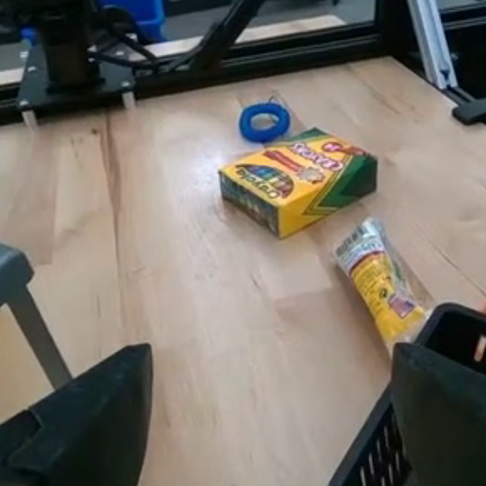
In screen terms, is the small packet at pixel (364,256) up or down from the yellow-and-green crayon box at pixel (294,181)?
Down.

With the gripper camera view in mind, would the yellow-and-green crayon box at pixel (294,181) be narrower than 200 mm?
Yes.

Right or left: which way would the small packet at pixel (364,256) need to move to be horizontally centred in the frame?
Left.

